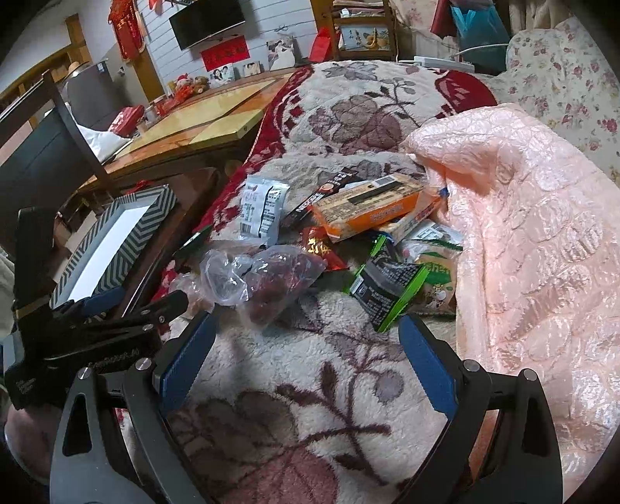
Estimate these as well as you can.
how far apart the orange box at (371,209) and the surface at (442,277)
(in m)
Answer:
0.085 metres
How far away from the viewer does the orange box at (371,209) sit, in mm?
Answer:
203 millimetres
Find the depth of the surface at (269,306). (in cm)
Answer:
18.7 centimetres
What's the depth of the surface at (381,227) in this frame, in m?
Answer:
0.206 metres
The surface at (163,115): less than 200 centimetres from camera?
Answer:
yes
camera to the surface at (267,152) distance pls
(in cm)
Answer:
44.0 centimetres
